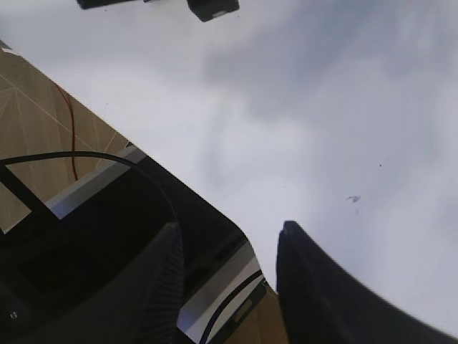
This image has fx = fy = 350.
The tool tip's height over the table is 0.153m.
